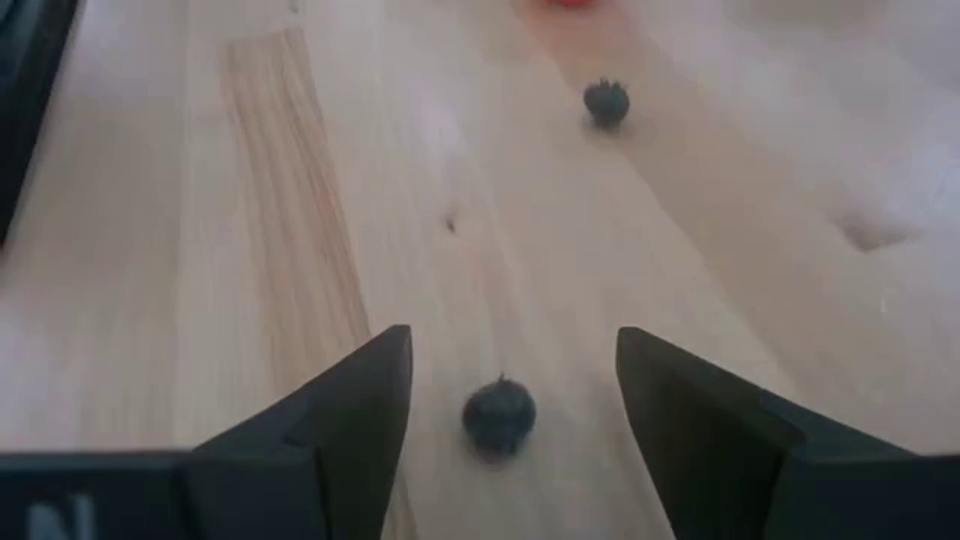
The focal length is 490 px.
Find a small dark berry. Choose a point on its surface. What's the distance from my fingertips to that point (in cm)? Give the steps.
Where the fingertips would meet: pixel (527, 353), depth ≈ 10.9 cm
Small dark berry: pixel (498, 410), depth ≈ 11.1 cm
Forward = object depth - fingertip depth = 11.1 - 10.9 = 0.2 cm
Right of the fingertips ≈ -0.6 cm
Down from the fingertips ≈ 1.4 cm
Distance = sqrt(forward^2 + right^2 + down^2) = sqrt(0.2^2 + (-0.6)^2 + 1.4^2) = 1.5 cm
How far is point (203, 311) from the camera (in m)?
0.134
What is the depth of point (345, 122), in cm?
18.2
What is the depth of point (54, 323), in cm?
13.3
